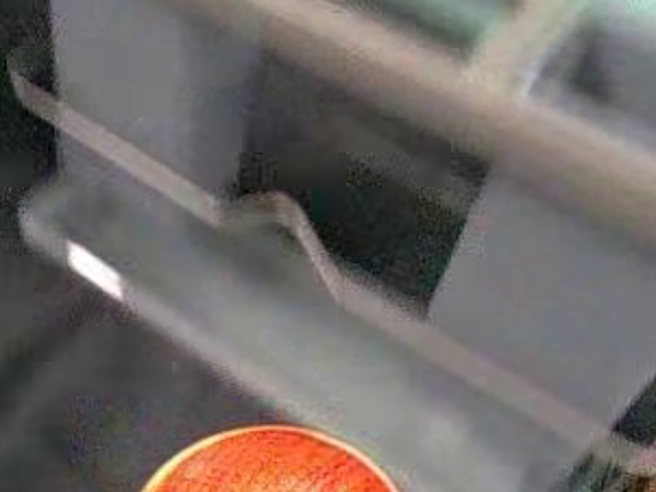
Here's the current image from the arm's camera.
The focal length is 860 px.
Depth check: which is nearer the camera, the spot at (186,423) or the spot at (153,96)? Should be the spot at (153,96).
Which of the two, the spot at (151,5) or the spot at (223,83), is further from the camera? I'd go with the spot at (223,83).
How far into the scene is the spot at (162,314), counting from the camera, in meters? Roughly 0.343 metres from the viewpoint.
Tell me the distance from the viewpoint to the spot at (214,81). I need it in meters. Close to 0.272 metres.
please estimate depth for the spot at (580,414)
I need it in meters. The depth is 0.257 metres.
What is the distance between the spot at (186,423) and the spot at (153,96), measured point to point, in meters? 0.126 metres or so.
How far off is the spot at (214,81) from the spot at (580,414), in meters? Roughly 0.148 metres in a straight line.
